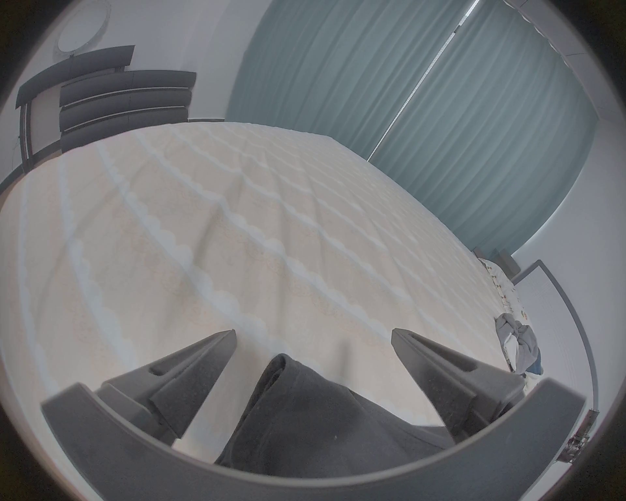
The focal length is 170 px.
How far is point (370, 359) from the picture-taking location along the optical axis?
14.1 centimetres

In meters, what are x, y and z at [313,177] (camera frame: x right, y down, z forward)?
(0.002, -0.163, 0.358)

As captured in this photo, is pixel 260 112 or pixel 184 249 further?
pixel 260 112

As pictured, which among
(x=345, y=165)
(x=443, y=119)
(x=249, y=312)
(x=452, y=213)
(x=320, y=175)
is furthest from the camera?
(x=452, y=213)

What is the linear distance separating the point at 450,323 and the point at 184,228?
1.384 ft

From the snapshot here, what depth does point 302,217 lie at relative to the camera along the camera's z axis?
235mm

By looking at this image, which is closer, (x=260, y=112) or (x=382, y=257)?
(x=382, y=257)

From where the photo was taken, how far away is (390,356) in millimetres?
151

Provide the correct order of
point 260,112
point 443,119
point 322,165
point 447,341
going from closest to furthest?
point 447,341
point 322,165
point 443,119
point 260,112

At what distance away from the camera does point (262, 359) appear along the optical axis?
0.345 feet

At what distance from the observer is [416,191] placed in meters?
1.243

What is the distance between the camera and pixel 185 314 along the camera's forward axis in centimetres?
9.8

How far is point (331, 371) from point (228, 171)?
29.4cm

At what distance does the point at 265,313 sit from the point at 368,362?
10.7cm

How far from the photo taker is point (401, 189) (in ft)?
2.959

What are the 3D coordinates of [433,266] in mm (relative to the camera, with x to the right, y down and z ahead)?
(295, 39, 356)

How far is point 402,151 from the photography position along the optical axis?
1134mm

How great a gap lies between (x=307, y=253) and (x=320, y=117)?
62.41 inches

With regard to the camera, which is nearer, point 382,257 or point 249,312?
point 249,312

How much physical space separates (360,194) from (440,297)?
30.9 cm

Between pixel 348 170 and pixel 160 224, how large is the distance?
558 millimetres

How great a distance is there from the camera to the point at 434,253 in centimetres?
42.1

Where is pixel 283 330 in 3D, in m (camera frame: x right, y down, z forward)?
(-0.023, 0.063, 0.127)
